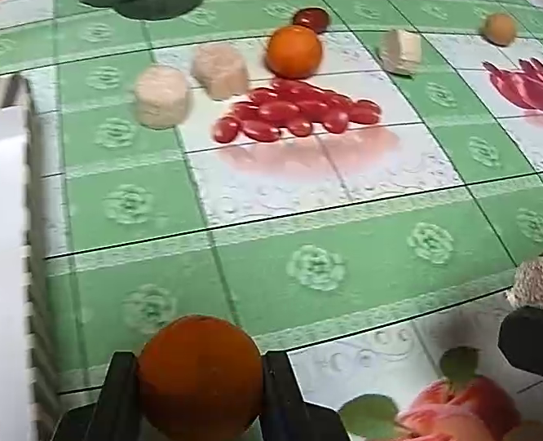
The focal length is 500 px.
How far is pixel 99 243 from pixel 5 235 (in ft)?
0.137

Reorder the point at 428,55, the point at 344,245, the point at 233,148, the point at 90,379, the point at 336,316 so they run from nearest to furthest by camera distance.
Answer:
1. the point at 90,379
2. the point at 336,316
3. the point at 344,245
4. the point at 233,148
5. the point at 428,55

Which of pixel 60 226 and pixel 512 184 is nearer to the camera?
pixel 60 226

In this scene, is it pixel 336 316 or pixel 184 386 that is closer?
pixel 184 386

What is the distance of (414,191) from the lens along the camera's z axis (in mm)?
240

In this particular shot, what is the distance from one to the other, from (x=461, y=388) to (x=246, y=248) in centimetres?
10.4

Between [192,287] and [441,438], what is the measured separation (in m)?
0.112

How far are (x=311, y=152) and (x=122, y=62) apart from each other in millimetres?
126

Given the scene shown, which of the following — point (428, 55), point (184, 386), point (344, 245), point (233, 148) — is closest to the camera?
point (184, 386)

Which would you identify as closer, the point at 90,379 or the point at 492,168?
the point at 90,379

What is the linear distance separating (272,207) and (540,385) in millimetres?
141

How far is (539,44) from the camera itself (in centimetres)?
37.6

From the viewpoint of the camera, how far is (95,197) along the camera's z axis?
8.39 inches

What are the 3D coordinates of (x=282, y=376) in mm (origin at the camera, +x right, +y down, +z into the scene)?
(3, 34, 107)

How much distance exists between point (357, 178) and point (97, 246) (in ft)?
0.408

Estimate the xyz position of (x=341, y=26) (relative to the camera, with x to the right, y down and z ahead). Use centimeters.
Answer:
(5.1, -13.4, 32.9)

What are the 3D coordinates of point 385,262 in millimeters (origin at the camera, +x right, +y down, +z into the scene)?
(49, 18, 212)

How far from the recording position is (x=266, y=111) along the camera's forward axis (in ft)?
0.861

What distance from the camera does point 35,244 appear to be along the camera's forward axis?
167 millimetres

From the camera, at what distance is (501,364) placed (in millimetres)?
185

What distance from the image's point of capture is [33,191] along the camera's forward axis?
183 mm

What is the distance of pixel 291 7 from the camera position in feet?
1.109

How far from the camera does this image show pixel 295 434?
0.087 meters
